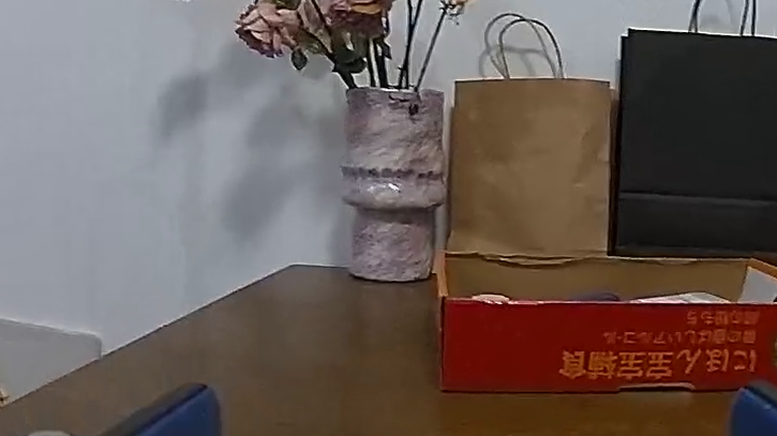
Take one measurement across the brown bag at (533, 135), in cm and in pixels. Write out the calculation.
True size ≈ 20.7 cm
Edge pixels: (451, 132), (611, 138)
Size in pixels = sqrt((611 - 451)^2 + (138 - 132)^2) = 160 px
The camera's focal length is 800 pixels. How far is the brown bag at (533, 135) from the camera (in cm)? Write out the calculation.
Depth = focal length * true size / size in pixels = 800 * 20.7 / 160 = 103.5 cm
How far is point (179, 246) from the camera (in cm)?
114.0
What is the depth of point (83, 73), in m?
1.14
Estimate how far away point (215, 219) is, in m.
1.13
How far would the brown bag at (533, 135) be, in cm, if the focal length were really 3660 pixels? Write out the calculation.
Depth = focal length * true size / size in pixels = 3660 * 20.7 / 160 = 473.5 cm
